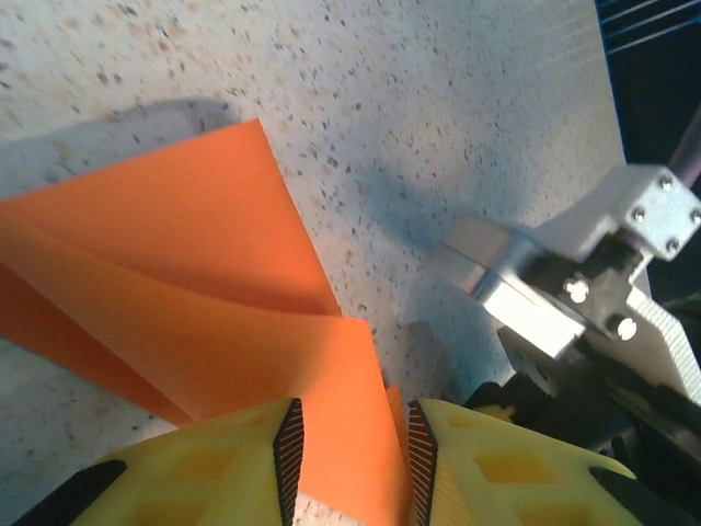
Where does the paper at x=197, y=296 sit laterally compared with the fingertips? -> 3.9 centimetres left
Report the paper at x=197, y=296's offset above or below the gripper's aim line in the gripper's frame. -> 1.7 centimetres up
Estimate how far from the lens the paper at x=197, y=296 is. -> 10.5 centimetres
